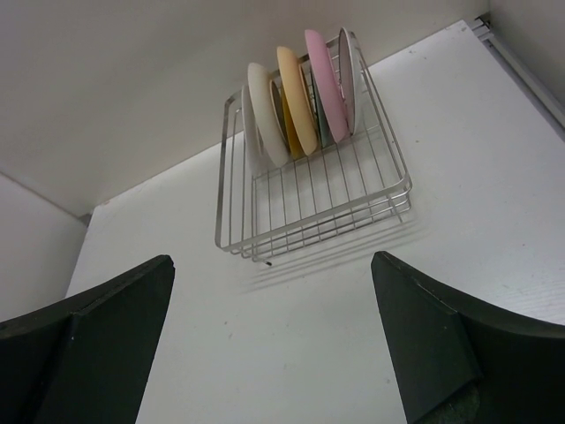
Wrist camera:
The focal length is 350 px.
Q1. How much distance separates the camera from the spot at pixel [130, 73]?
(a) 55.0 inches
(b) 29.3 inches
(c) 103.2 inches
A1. b

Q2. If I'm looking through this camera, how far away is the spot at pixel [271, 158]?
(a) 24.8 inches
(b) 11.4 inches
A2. a

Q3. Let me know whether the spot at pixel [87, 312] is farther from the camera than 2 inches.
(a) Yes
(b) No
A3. a

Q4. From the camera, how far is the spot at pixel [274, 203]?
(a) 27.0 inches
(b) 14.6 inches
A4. a

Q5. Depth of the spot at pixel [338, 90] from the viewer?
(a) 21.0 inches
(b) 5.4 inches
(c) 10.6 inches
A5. a

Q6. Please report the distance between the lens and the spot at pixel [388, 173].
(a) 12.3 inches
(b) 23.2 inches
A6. b

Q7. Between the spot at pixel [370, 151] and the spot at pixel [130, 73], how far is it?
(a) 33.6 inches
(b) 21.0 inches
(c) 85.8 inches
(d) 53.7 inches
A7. b

